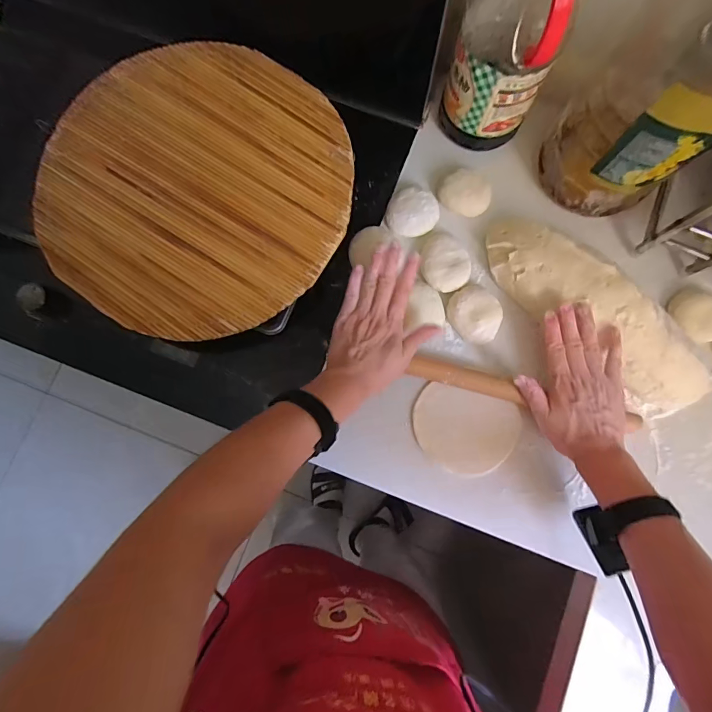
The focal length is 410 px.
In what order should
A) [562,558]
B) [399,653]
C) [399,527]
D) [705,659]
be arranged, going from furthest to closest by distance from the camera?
[399,527] > [562,558] > [399,653] > [705,659]

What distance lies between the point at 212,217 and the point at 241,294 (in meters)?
0.10

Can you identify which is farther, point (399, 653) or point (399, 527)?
point (399, 527)

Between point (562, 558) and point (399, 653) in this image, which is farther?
point (562, 558)

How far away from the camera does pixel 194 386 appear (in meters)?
0.53

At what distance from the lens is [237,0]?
0.81m

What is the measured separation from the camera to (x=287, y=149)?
1.689 feet

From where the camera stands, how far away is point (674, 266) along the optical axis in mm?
548

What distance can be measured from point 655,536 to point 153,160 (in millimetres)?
677

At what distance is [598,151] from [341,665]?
1.919 feet

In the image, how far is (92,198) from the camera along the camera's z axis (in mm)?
505

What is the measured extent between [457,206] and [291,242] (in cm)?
22.5

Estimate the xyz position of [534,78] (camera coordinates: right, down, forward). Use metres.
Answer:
(0.195, -0.303, 0.446)

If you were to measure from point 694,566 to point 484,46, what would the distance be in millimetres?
532

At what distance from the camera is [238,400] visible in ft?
1.74

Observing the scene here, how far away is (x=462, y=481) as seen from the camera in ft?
1.69

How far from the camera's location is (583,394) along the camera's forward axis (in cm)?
46.7

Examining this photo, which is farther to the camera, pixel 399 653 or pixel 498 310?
pixel 498 310

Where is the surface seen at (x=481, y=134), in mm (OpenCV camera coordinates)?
(162, -287, 528)

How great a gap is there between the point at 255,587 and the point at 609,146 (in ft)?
2.26

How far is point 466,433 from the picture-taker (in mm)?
516

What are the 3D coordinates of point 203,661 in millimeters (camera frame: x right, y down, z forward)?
(-152, 305, 407)

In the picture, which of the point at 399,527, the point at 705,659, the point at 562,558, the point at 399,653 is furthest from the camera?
the point at 399,527
